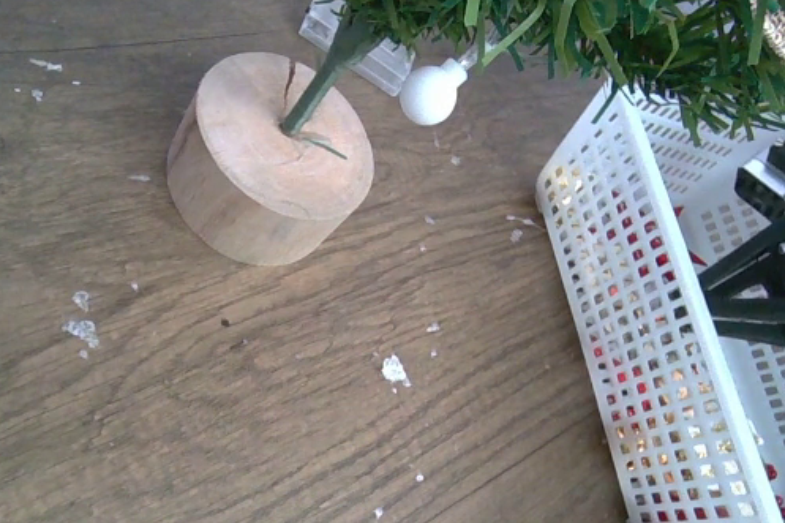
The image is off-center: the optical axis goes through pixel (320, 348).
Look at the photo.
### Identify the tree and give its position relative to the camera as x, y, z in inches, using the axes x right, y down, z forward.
3.9, -3.5, 6.7

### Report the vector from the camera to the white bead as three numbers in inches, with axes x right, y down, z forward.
1.2, -2.7, 6.6

